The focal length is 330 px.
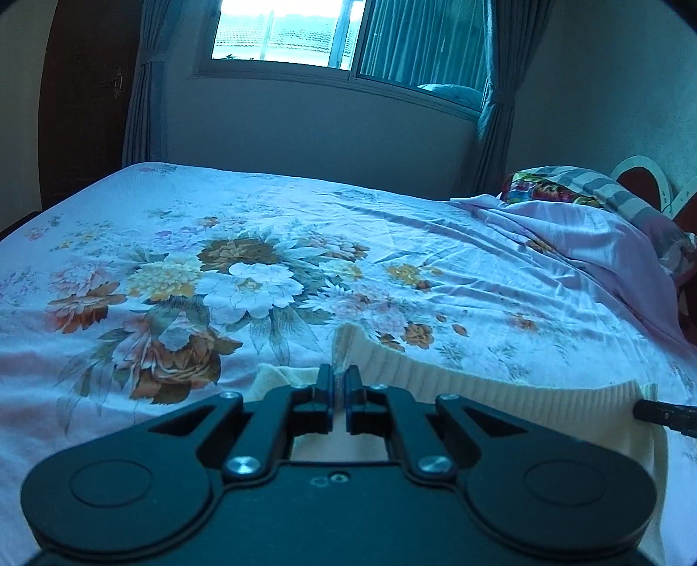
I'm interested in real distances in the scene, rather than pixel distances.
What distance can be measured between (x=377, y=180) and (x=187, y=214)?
49.93 inches

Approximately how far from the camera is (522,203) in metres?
0.855

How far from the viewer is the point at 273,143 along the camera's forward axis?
1533 millimetres

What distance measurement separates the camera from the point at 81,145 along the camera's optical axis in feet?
4.436

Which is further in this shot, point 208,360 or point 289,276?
point 289,276

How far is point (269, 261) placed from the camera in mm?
472

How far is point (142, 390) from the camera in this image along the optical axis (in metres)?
0.238

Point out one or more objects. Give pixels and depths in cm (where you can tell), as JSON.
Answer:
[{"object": "window", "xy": [348, 34]}, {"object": "bed", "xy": [392, 243], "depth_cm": 62.0}, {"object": "headboard", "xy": [641, 183]}]

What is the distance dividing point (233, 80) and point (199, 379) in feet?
5.519

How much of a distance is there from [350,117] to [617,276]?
1.439 metres

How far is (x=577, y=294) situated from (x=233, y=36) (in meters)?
2.034

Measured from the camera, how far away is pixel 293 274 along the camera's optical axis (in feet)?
1.477

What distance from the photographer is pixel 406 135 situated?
1588 millimetres

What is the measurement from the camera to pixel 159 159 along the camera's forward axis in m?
1.425

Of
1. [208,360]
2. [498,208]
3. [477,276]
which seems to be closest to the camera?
[208,360]

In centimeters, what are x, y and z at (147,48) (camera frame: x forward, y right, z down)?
(110.3, -102.3, -130.2)

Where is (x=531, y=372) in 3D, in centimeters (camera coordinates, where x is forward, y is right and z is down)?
(34.6, 23.8, 9.6)

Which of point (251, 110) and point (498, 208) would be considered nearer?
point (498, 208)
